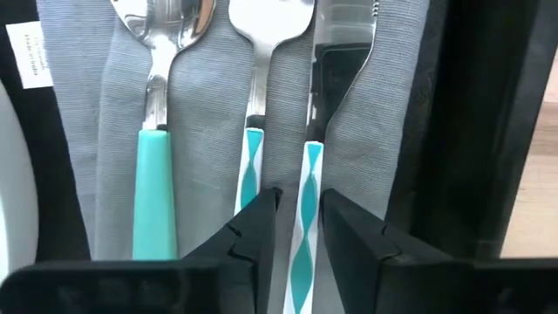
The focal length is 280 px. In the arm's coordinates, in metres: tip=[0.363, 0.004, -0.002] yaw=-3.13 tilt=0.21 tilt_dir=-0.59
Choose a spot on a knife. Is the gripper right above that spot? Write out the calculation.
Knife: at (316, 131)
Spot straight below the gripper: (305, 205)
Gap right in the picture ≈ 0.002 m
Gap up in the picture ≈ 0.029 m
Picture right, in the arm's axes = (cos(yaw), sin(yaw)) = (cos(-3.13), sin(-3.13)) = (-1.000, -0.012)
Picture up, in the arm's axes = (-sin(yaw), cos(yaw)) = (0.012, -1.000)
Move = gap right × picture right + gap up × picture up = 0.002 × (-1.000, -0.012) + 0.029 × (0.012, -1.000) = (-0.002, -0.029) m
Target = tip + move = (0.363, 0.004) + (-0.002, -0.029) = (0.361, -0.025) m
Length of the move = √((-0.002)² + (-0.029)²) = 0.029 m
Lined up (within 0.02 m)? 0.029 ≥ 0.02, so no
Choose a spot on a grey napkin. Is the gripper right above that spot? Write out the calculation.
Grey napkin: at (83, 131)
Spot straight below the gripper: (305, 205)
Gap right in the picture ≈ -0.089 m
Gap up in the picture ≈ 0.027 m
Picture right, in the arm's axes = (cos(yaw), sin(yaw)) = (cos(-3.13), sin(-3.13)) = (-1.000, -0.012)
Picture up, in the arm's axes = (-sin(yaw), cos(yaw)) = (0.012, -1.000)
Move = gap right × picture right + gap up × picture up = -0.089 × (-1.000, -0.012) + 0.027 × (0.012, -1.000) = (0.089, -0.026) m
Target = tip + move = (0.363, 0.004) + (0.089, -0.026) = (0.452, -0.022) m
Length of the move = √(0.089² + (-0.026)²) = 0.093 m
Lined up (within 0.02 m)? 0.093 ≥ 0.02, so no
